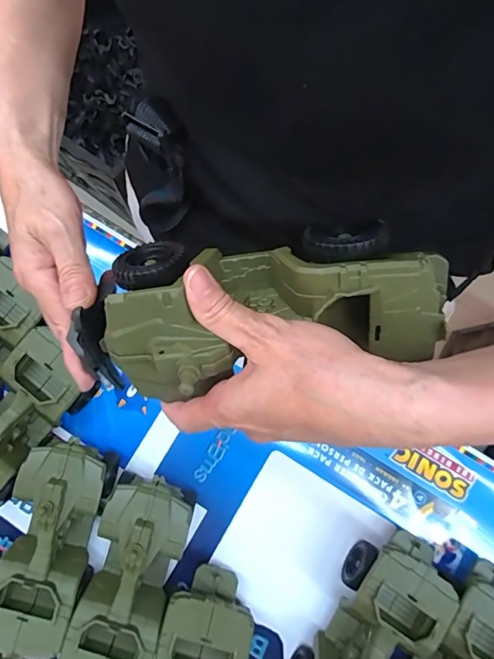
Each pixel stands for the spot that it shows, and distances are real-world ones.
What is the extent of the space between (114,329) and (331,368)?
0.12 metres

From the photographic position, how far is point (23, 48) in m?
0.28

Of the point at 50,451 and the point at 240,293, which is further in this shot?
the point at 50,451

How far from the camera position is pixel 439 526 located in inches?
19.39

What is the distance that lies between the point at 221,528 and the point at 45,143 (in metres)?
0.40

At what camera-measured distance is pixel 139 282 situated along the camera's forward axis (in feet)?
0.79

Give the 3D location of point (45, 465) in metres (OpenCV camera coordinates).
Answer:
(-0.187, 0.125, 0.407)

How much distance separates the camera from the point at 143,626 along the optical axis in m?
0.40

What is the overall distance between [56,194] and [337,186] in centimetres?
16.5

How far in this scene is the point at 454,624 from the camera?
41.6 cm

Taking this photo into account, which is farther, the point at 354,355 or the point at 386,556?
the point at 386,556

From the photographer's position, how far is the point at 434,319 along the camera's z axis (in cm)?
22.4

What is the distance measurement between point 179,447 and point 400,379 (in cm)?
34.0

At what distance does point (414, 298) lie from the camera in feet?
0.71

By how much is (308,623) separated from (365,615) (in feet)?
0.25

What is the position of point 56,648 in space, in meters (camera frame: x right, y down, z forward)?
(-0.165, 0.274, 0.391)

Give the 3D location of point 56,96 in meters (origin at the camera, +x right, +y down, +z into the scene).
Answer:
(-0.134, -0.164, 0.293)

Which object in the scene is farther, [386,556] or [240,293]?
[386,556]

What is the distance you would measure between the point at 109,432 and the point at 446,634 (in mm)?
363

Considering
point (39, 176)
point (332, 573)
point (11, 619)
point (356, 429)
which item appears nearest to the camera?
point (356, 429)

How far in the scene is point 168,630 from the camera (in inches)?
15.71

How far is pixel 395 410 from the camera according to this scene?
18.6cm

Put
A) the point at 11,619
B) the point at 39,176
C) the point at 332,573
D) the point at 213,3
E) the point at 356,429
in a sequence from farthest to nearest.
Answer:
the point at 332,573 → the point at 11,619 → the point at 39,176 → the point at 356,429 → the point at 213,3
